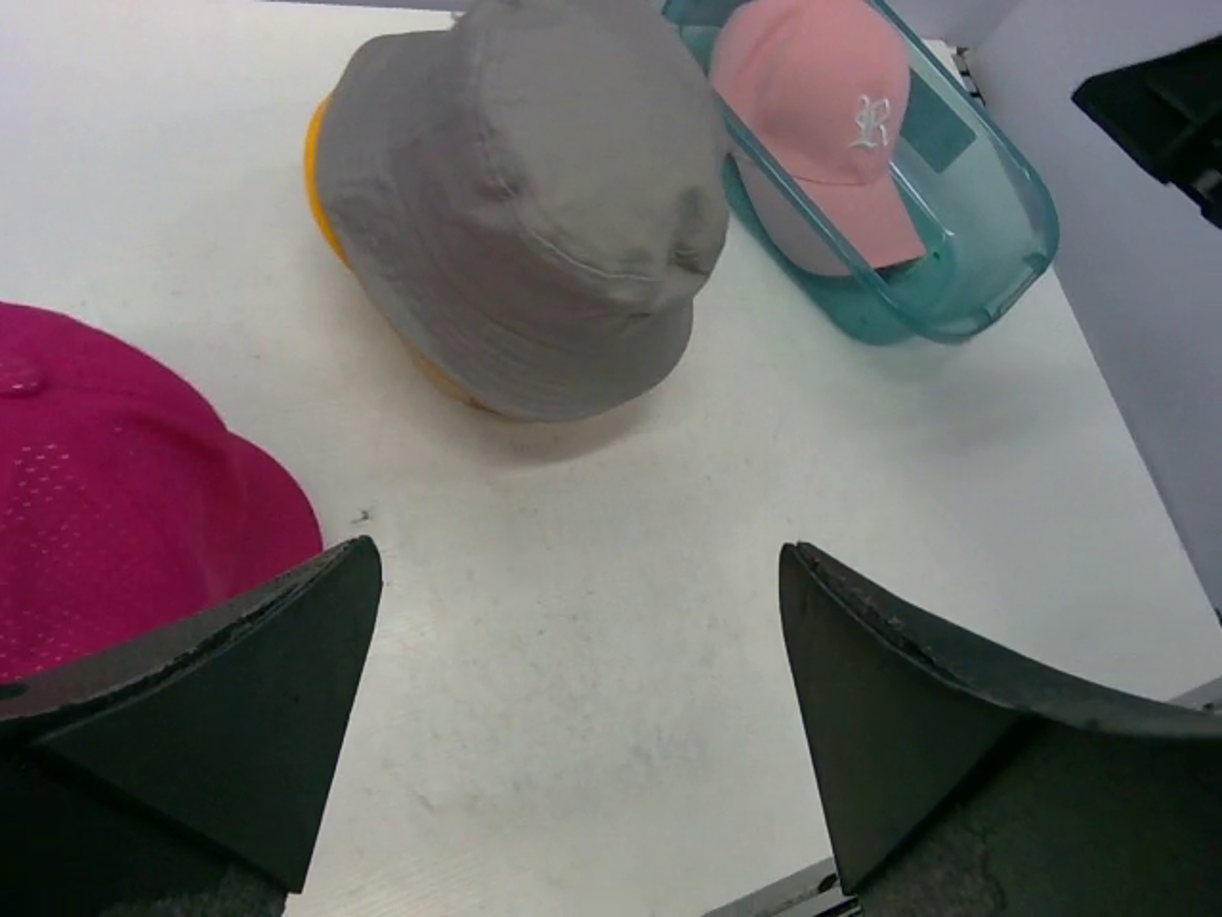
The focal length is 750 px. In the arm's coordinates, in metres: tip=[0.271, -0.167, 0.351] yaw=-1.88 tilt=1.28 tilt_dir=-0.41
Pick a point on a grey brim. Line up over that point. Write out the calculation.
Grey brim: pixel (575, 371)
Where the gripper would land: (416, 688)
Error right in the image: about 0.060 m
Error up in the image: about 0.167 m
Image right, in the arm's axes = (cos(yaw), sin(yaw)) = (cos(-1.88), sin(-1.88)) = (-0.304, -0.953)
Image up, in the arm's axes = (-sin(yaw), cos(yaw)) = (0.953, -0.304)
Move = error right * image right + error up * image up = 0.060 * (-0.304, -0.953) + 0.167 * (0.953, -0.304) = (0.141, -0.108) m
Goal = tip + move = (0.271, -0.167) + (0.141, -0.108) = (0.412, -0.275) m
Length of the move = sqrt(0.141^2 + (-0.108)^2) = 0.178 m
Lined up before moving (within 0.02 m)? 0.178 >= 0.02, so no
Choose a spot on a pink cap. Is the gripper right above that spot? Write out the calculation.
Pink cap: pixel (142, 514)
Where the gripper would land: (416, 688)
Error right in the image: about -0.110 m
Error up in the image: about 0.032 m
Image right, in the arm's axes = (cos(yaw), sin(yaw)) = (cos(-1.88), sin(-1.88)) = (-0.304, -0.953)
Image up, in the arm's axes = (-sin(yaw), cos(yaw)) = (0.953, -0.304)
Move = error right * image right + error up * image up = -0.110 * (-0.304, -0.953) + 0.032 * (0.953, -0.304) = (0.064, 0.095) m
Goal = tip + move = (0.271, -0.167) + (0.064, 0.095) = (0.335, -0.072) m
Length of the move = sqrt(0.064^2 + 0.095^2) = 0.115 m
Lined up (within 0.02 m)? 0.115 >= 0.02, so no
